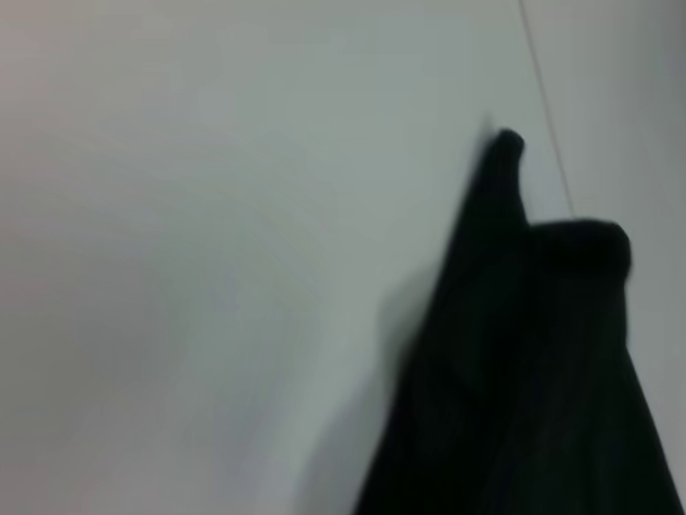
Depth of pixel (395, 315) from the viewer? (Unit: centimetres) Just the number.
25.9

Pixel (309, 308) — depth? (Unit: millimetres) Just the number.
215

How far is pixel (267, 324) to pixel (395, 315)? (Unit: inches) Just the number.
2.7

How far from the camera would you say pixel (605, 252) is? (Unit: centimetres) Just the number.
33.6

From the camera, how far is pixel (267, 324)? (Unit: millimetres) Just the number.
198

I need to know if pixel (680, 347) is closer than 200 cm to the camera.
Yes

